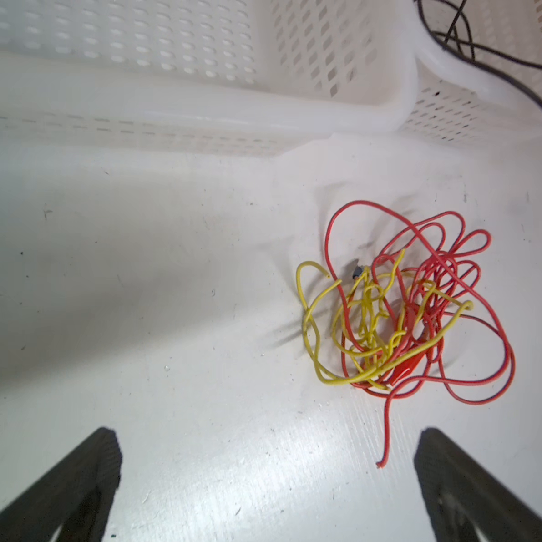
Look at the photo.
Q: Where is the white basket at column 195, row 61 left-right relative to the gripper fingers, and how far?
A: left by 2.0 inches
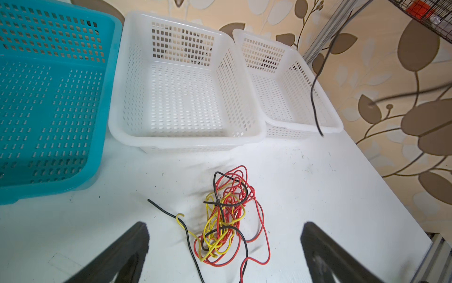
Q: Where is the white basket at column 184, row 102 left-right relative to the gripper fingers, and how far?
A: left by 4.0 inches
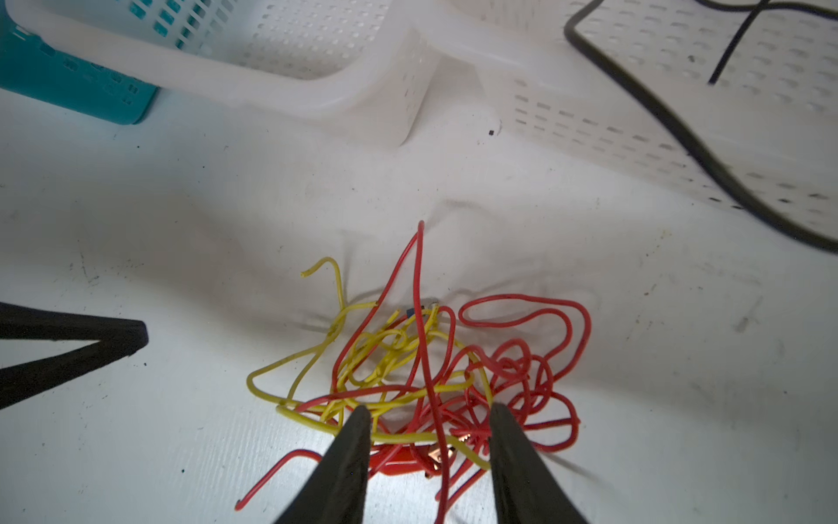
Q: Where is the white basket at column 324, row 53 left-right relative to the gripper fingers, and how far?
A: left by 3.3 inches
